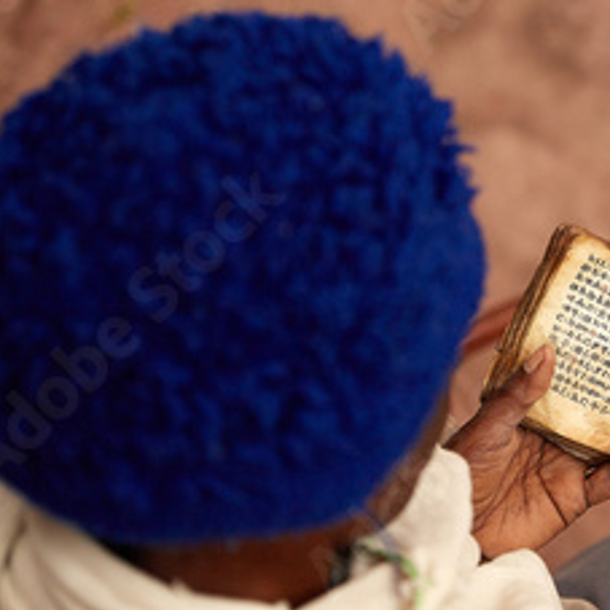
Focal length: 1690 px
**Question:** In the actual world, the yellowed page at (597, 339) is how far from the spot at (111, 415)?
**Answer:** About 19.0 inches, straight-line.

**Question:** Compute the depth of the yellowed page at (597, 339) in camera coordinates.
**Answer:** Estimated at 45.2 inches.

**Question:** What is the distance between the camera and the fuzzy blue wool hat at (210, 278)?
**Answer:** Depth: 28.4 inches.

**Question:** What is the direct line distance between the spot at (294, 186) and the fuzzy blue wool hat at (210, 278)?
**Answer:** I'd say 2.1 inches.

